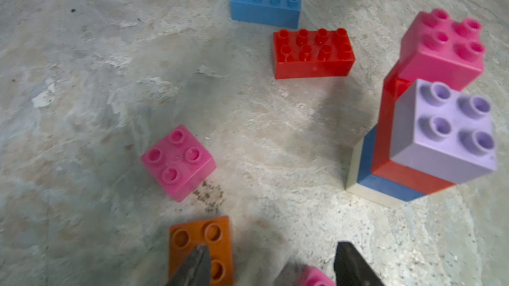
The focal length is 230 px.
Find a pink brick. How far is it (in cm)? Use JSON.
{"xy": [179, 162], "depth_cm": 13.9}
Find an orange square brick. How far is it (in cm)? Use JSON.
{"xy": [209, 231], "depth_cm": 12.1}
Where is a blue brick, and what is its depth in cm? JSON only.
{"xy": [263, 2], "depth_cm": 20.7}
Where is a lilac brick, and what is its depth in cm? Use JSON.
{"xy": [444, 144], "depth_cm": 9.0}
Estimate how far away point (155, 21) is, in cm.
21.3
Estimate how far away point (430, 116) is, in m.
0.094
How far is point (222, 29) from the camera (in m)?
0.215
